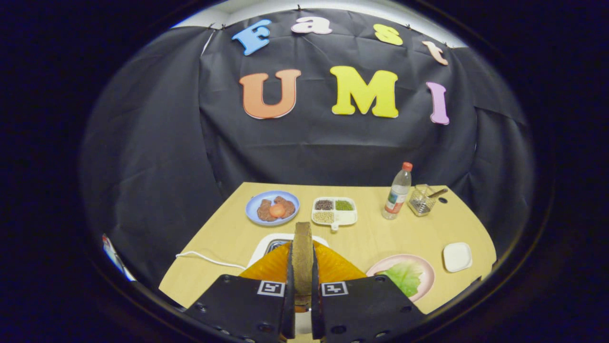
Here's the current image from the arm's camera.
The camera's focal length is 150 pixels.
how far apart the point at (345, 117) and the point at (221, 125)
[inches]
25.5 in
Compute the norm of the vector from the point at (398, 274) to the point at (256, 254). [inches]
13.4 in
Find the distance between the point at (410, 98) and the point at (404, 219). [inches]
28.5 in
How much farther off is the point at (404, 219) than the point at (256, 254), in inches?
10.6 in
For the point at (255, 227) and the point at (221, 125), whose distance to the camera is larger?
the point at (221, 125)
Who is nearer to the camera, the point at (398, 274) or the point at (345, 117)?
the point at (398, 274)
